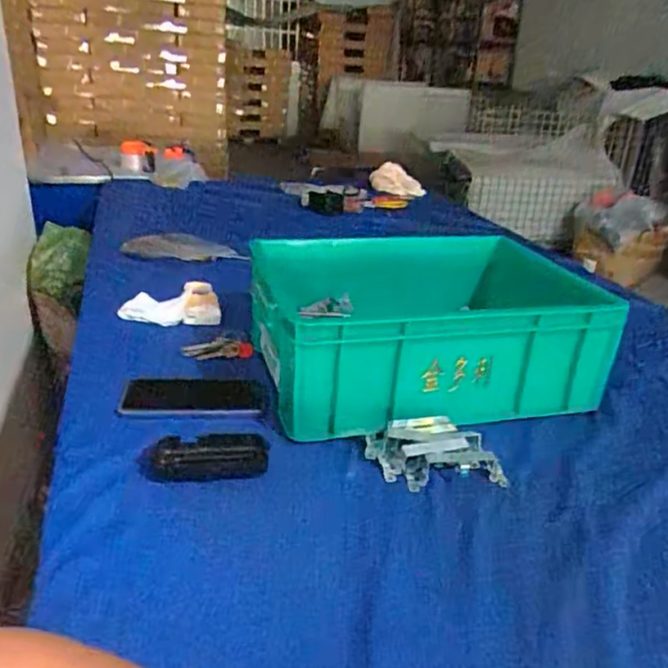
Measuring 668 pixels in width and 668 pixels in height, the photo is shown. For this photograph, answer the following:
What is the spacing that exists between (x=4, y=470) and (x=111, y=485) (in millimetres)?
965

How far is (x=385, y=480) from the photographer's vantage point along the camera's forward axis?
0.620 metres

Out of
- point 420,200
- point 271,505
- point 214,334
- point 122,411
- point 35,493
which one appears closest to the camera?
point 271,505

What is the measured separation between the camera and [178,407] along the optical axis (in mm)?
707

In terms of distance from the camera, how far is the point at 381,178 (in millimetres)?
1833

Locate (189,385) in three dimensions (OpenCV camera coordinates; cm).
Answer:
(-17.8, 6.3, 75.1)

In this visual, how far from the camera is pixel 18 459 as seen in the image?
4.610 feet

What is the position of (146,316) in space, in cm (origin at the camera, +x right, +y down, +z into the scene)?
(-28.5, -2.7, 93.1)

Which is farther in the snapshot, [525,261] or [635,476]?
[525,261]

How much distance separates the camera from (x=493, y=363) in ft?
2.265

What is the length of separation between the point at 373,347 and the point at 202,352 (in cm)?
30.6

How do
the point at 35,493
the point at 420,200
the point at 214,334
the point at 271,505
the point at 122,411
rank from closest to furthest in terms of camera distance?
the point at 271,505 < the point at 122,411 < the point at 214,334 < the point at 35,493 < the point at 420,200

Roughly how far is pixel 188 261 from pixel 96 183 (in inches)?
35.75

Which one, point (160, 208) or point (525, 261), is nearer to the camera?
point (525, 261)

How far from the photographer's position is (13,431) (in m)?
1.412

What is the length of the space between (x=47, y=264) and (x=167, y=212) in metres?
0.453

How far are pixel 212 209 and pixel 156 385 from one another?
1197mm

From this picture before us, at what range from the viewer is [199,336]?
35.23 inches

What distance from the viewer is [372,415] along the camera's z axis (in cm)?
69.9

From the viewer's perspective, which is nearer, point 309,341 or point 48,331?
point 309,341

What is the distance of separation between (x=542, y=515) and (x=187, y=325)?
1.857 ft

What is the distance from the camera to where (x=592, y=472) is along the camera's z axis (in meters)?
0.656

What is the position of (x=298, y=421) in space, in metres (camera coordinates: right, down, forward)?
(-0.041, 0.100, 0.698)
